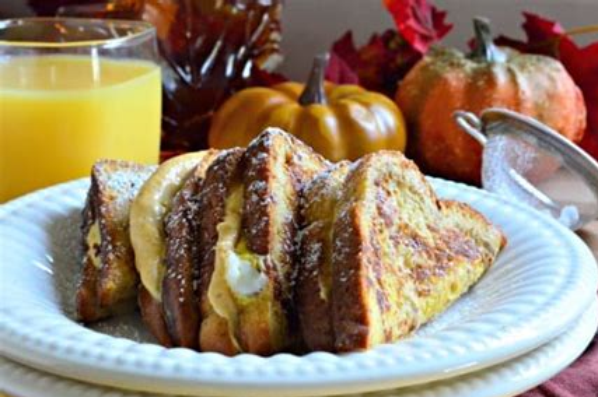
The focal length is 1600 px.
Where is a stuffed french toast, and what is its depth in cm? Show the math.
Pixel: (284, 250)
Opposite edges: (87, 250), (499, 250)
Apparent size = 499 − 87 = 412 px
Real size ≈ 17.3 cm
Distance = focal length × real size ÷ apparent size = 1600 × 17.3 ÷ 412 = 67.2 cm
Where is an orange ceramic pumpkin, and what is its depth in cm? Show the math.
Pixel: (479, 94)
Opposite edges: (406, 119), (570, 78)
Apparent size = √((570 − 406)² + (119 − 78)²) = 169 px
Real size ≈ 10.8 cm
Distance = focal length × real size ÷ apparent size = 1600 × 10.8 ÷ 169 = 102.2 cm
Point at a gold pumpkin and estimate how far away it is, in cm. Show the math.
Pixel: (313, 116)
Opposite edges: (216, 112), (404, 122)
Apparent size = √((404 − 216)² + (122 − 112)²) = 188 px
Real size ≈ 11.8 cm
Distance = focal length × real size ÷ apparent size = 1600 × 11.8 ÷ 188 = 100.4 cm
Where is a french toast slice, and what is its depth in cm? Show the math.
Pixel: (254, 243)
Opposite edges: (237, 352), (270, 129)
Apparent size = √((270 − 237)² + (352 − 129)²) = 225 px
Real size ≈ 9.4 cm
Distance = focal length × real size ÷ apparent size = 1600 × 9.4 ÷ 225 = 66.8 cm
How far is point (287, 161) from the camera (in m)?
0.701
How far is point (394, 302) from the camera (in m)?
0.660
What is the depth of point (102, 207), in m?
0.720
